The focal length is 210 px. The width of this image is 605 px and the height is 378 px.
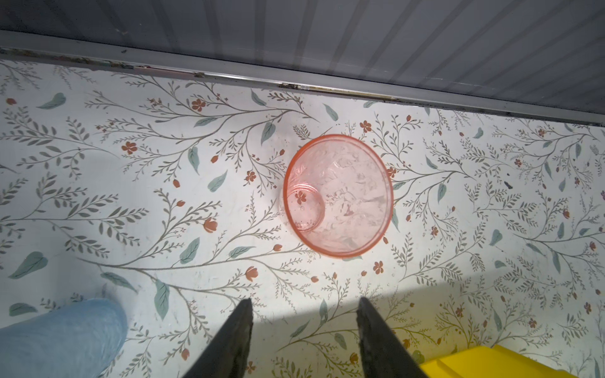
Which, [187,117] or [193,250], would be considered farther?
[187,117]

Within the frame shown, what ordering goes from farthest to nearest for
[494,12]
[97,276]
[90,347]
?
1. [494,12]
2. [97,276]
3. [90,347]

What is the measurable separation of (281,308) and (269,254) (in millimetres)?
63

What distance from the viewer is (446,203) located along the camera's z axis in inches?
13.22

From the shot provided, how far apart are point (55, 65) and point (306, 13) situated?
0.976ft

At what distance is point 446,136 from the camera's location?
356 millimetres

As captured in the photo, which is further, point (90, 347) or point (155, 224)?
point (155, 224)

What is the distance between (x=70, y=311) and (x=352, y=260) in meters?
0.29

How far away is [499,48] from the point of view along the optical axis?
11.94 inches

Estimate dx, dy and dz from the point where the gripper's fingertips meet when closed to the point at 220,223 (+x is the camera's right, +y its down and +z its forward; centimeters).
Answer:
(-10.0, -1.1, 16.7)

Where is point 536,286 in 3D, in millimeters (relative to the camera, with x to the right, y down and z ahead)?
(383, 149, 349)

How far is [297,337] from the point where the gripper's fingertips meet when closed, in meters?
0.20

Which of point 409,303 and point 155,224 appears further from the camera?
point 409,303

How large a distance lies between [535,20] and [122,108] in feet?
1.70

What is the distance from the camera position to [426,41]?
29.1 centimetres

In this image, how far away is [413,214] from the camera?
0.32m

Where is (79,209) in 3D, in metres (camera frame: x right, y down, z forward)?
(-0.244, 0.020, 0.232)

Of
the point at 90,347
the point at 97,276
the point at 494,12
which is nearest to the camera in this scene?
the point at 90,347

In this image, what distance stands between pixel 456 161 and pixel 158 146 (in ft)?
1.44

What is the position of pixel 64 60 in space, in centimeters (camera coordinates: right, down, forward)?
(-28.8, -14.6, 25.7)

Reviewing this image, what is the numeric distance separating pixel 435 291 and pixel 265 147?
0.31 meters

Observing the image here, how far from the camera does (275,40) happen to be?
28.5 centimetres

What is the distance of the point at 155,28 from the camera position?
266 mm

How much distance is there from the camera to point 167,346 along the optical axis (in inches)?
9.08

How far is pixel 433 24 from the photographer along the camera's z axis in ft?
0.87

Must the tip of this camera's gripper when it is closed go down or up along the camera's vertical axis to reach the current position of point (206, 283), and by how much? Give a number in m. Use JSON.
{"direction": "down", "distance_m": 0.052}

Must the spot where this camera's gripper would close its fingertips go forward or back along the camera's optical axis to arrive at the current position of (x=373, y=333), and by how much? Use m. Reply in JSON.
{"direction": "back", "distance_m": 0.022}
